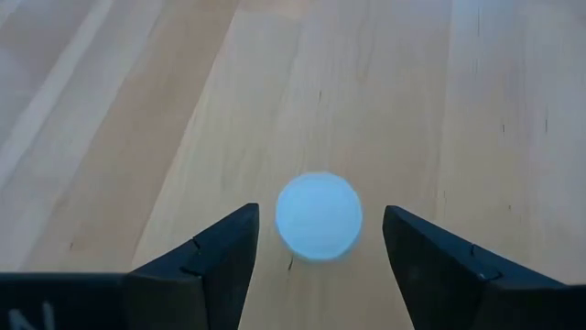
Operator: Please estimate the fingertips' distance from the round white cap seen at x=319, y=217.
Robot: 2.6 cm
